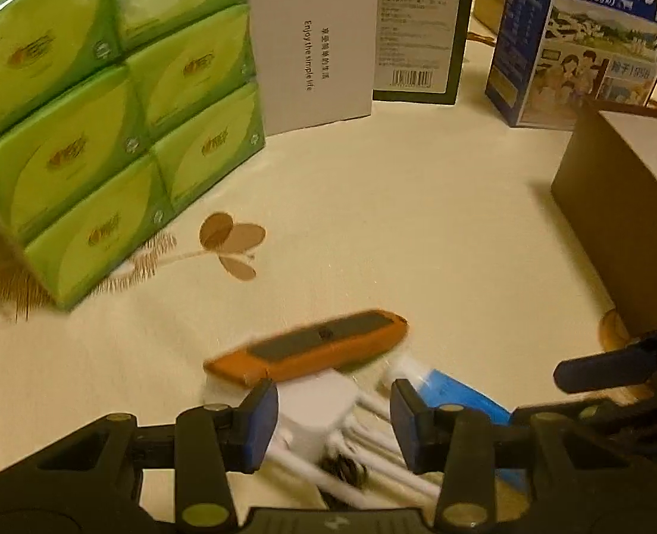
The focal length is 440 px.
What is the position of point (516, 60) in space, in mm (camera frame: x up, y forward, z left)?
(255, 468, -229)

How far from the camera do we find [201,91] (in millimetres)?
352

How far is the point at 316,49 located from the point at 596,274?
0.354 m

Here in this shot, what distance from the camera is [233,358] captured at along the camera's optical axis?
240mm

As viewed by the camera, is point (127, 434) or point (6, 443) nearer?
point (127, 434)

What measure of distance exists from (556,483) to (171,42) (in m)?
0.356

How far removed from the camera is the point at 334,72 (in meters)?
0.450

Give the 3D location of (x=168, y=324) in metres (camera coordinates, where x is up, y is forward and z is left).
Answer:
(-0.044, 0.326, 0.124)

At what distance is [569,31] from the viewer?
1.326 feet

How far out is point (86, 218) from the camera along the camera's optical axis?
1.011 ft

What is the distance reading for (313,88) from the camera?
45.6 centimetres

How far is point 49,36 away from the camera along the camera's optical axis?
0.213m

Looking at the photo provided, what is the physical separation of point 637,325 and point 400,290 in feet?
0.692

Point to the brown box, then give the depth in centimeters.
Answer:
(639, 253), 30.1 centimeters

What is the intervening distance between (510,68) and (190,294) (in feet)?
1.498

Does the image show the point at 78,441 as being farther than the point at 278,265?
No

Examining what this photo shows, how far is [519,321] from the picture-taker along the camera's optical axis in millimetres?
329

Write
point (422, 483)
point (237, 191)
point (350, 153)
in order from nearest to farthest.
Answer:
point (422, 483) < point (237, 191) < point (350, 153)

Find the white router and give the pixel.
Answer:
(316, 417)
